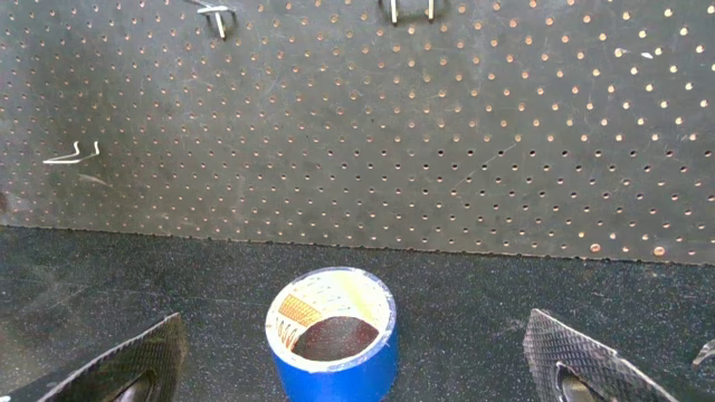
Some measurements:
the surface at (353, 359) camera range: 21 cm
lens-to-surface at (400, 112) distance: 33 cm
depth to the surface at (491, 206): 34 cm
depth at the surface at (393, 238): 38 cm
camera depth of the surface at (314, 156): 36 cm
depth to the surface at (139, 364): 8 cm
the surface at (603, 221) camera depth: 33 cm
